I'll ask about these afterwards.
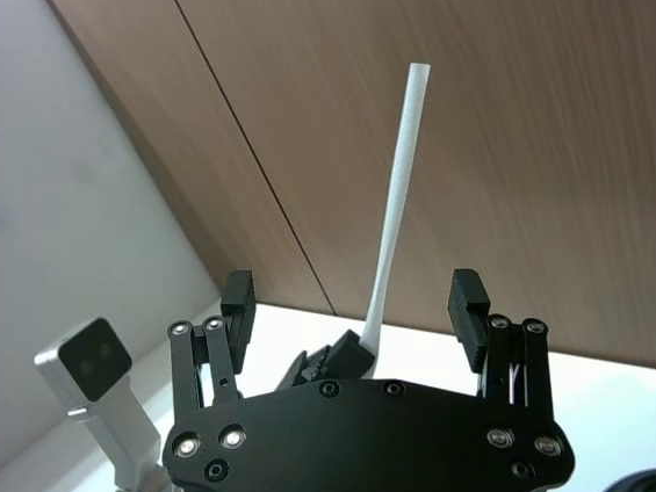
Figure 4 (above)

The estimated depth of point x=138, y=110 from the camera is 730 millimeters.
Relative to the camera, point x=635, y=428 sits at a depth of 377 millimeters.
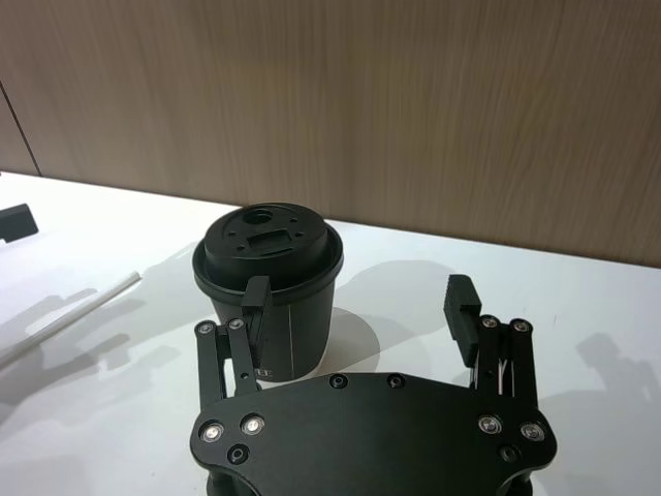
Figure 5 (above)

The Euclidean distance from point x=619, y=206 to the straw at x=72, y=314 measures 482 millimeters.
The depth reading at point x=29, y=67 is 501 millimeters.
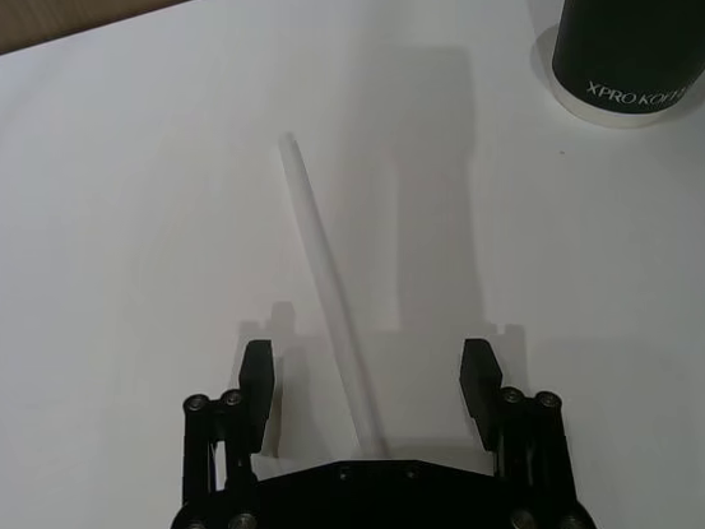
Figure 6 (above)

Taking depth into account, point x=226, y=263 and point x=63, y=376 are 77 millimeters apart.
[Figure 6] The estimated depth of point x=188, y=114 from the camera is 274 millimeters.
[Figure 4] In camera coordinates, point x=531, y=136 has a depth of 344 millimeters.
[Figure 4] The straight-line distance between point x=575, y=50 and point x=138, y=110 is 645 millimeters.
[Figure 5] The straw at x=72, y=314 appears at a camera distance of 343 millimeters.
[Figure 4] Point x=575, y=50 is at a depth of 297 millimeters.
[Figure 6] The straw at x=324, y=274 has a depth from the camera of 215 millimeters.
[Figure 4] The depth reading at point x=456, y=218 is 431 millimeters.
